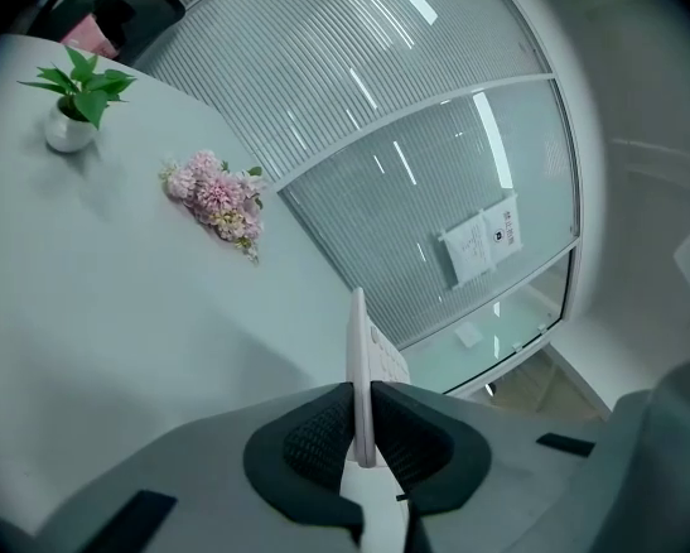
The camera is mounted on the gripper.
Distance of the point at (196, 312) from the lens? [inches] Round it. 7 in
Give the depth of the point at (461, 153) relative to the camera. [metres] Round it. 0.70 m
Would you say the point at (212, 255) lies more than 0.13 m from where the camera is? yes
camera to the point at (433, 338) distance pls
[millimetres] 1139 mm
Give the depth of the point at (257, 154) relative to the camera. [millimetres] 669 mm
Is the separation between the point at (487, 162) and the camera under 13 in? no
